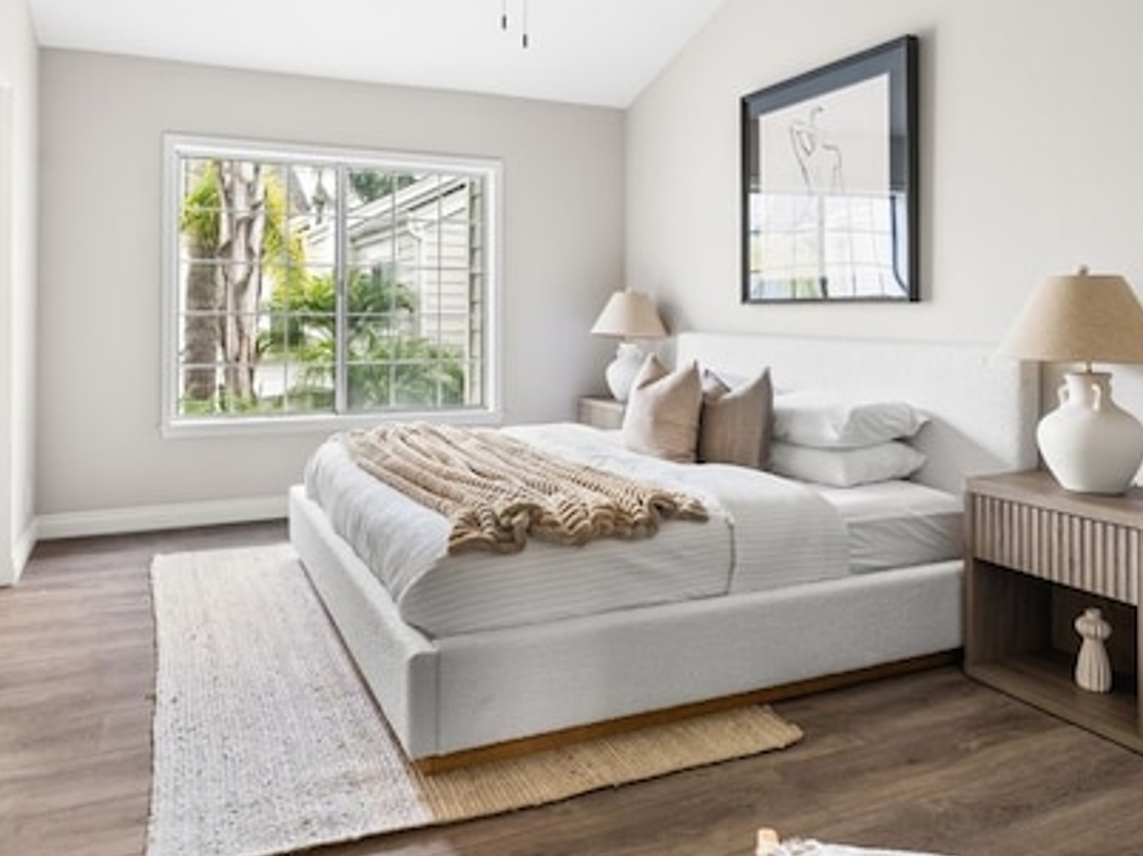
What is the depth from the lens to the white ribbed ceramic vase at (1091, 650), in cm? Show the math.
Edge pixels: (1093, 607), (1093, 693)
Actual size parallel to the image plane ~ 25.6 cm
Apparent size = 693 - 607 = 86 px
Focal length ~ 850 px
Distance from the camera = focal length * actual size / apparent size = 850 * 25.6 / 86 = 253.0 cm
